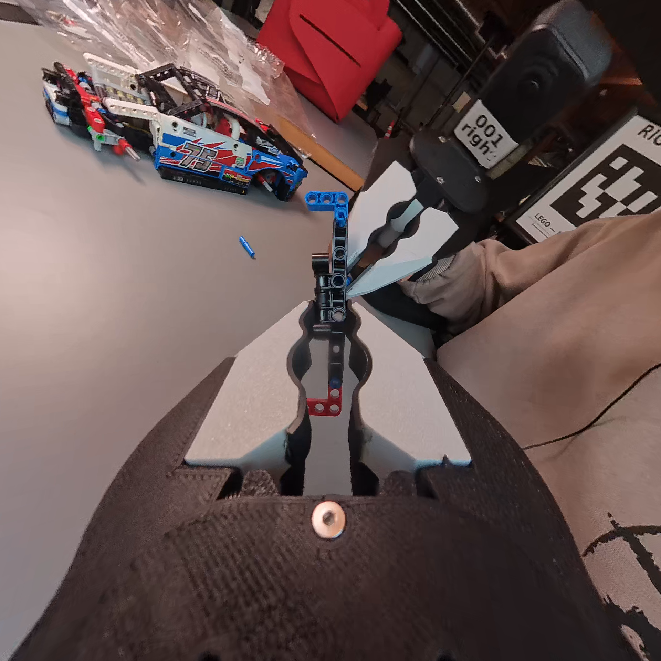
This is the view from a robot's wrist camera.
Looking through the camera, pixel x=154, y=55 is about 0.34 m away.
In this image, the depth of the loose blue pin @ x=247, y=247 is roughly 0.27 m.
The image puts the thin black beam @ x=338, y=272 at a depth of 0.13 m.
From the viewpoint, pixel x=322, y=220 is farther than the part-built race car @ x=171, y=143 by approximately 0.17 m.
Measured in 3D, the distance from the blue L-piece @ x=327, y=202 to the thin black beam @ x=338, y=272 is 0.04 m.
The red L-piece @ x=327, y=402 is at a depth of 0.14 m.
